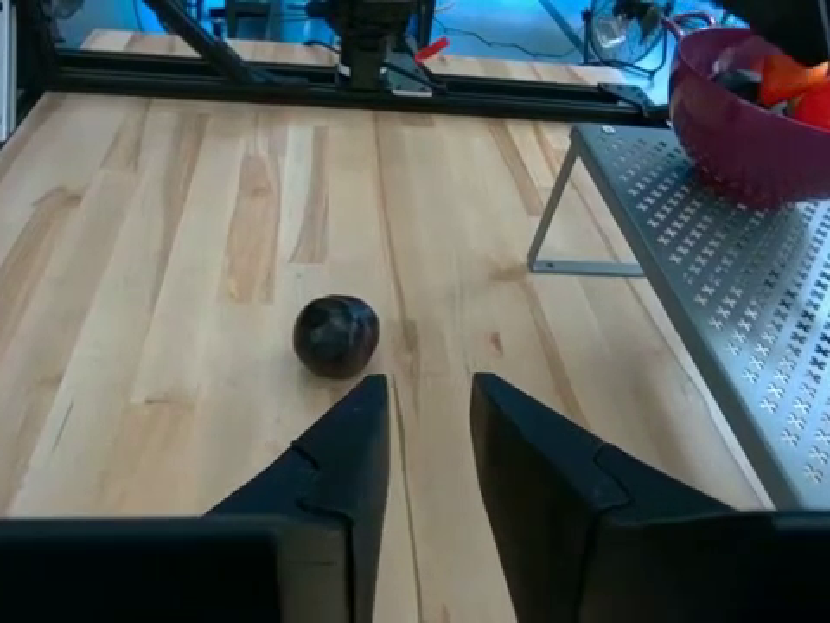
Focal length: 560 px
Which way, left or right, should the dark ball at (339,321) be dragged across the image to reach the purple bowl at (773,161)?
Right.
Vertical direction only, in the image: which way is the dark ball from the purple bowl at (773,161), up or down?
Down.
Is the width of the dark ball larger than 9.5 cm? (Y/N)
N.
